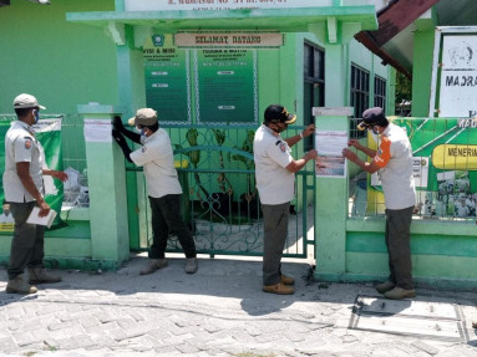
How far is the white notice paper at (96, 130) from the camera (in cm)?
627.0
